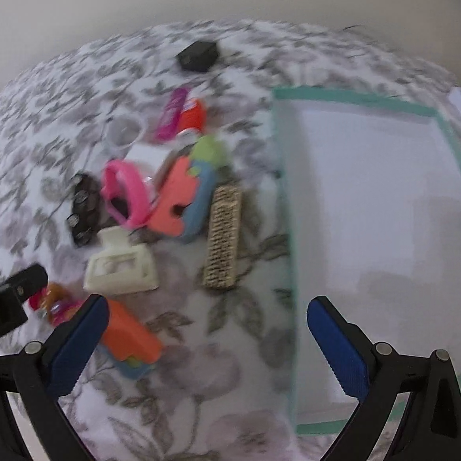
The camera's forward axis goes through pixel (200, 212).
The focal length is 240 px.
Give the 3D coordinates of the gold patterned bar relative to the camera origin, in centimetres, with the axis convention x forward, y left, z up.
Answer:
(18.4, -1.4, -1.1)
